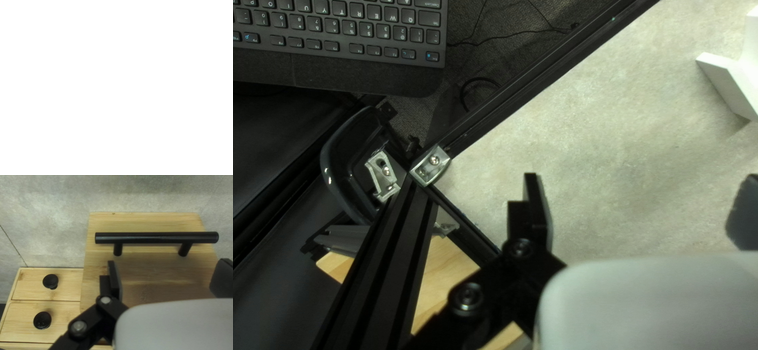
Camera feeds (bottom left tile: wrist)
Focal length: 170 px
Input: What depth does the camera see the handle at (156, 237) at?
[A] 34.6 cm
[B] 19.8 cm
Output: B
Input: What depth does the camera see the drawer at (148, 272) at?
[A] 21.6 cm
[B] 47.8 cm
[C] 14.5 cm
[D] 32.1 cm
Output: A
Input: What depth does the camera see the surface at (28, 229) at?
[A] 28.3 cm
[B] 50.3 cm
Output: A
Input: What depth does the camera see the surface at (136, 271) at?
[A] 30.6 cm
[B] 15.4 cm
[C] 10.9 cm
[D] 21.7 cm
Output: D
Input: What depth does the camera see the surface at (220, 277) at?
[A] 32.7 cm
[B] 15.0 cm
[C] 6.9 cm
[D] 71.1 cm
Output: B
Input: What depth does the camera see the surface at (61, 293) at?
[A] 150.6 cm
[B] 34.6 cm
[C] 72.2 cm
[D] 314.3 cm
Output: B
